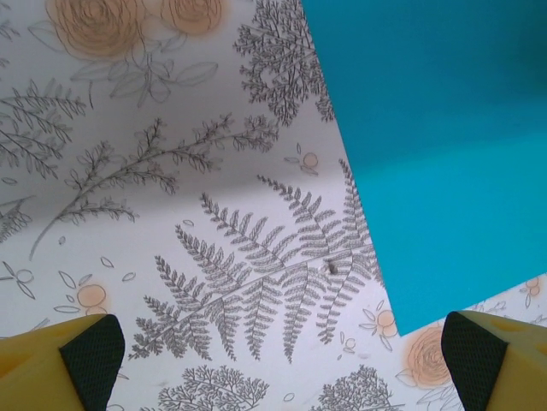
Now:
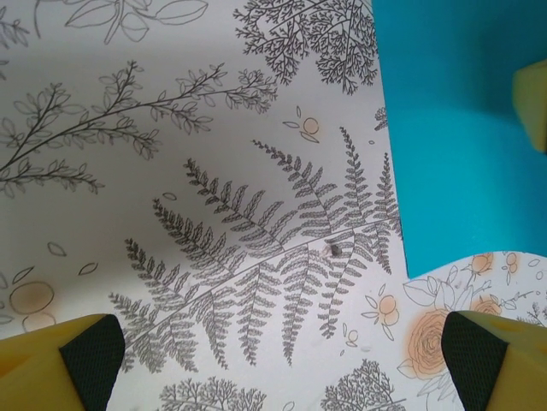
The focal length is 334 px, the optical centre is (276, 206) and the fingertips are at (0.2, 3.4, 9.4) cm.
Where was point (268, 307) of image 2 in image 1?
[271, 314]
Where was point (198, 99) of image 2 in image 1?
[210, 144]
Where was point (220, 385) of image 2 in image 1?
[230, 373]
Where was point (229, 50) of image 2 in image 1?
[236, 101]
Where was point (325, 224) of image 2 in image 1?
[323, 245]
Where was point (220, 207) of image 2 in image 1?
[229, 231]
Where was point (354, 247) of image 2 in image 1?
[352, 265]
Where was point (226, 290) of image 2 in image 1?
[234, 298]
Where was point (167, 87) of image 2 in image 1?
[185, 137]
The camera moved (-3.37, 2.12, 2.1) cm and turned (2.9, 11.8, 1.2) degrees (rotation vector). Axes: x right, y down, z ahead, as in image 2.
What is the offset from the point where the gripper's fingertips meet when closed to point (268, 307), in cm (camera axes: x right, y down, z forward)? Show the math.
In image 1: (271, 314)
Lens distortion: small
Without the rotation = (271, 314) rotated by (-2.9, -11.8, -1.2) degrees = (203, 337)
Shift in x = 203 - 268 = -65 px
Pixels from centre = 203 - 276 = -73 px
Depth = (focal length × move right - pixels from centre × move ahead) / shift = (334 × (-3.37) - (-73) × 2.1) / (-65) = (-1125.58 - (-153.3)) / (-65) = -972.28 / (-65) = 15.0 cm
Right of the camera = (x - centre x) × depth / focal length = (268 - 276) × 15.0 / 334 = -0.4 cm
Down from the camera = (y - centre y) × depth / focal length = (307 - 206) × 15.0 / 334 = 4.5 cm
Offset = (right, down, depth) - fingertips = (-0.4, 4.5, 15.0) - (0.2, 3.4, 9.4) = (-0.6, 1.1, 5.6) cm
Between the fingers? no
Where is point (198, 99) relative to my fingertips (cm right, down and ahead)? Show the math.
In image 1: (210, 144)
Lens distortion: small
Without the rotation = (210, 144) rotated by (-2.9, -11.8, -1.2) degrees = (134, 160)
Shift in x = 134 - 198 = -64 px
Pixels from centre = 134 - 276 = -142 px
Depth = (focal length × move right - pixels from centre × move ahead) / shift = (334 × (-3.37) - (-142) × 2.1) / (-64) = (-1125.58 - (-298.2)) / (-64) = -827.38 / (-64) = 12.9 cm
Right of the camera = (x - centre x) × depth / focal length = (198 - 276) × 12.9 / 334 = -3.0 cm
Down from the camera = (y - centre y) × depth / focal length = (99 - 206) × 12.9 / 334 = -4.1 cm
Offset = (right, down, depth) - fingertips = (-3.0, -4.1, 12.9) - (0.2, 3.4, 9.4) = (-3.2, -7.5, 3.5) cm
Between the fingers? no
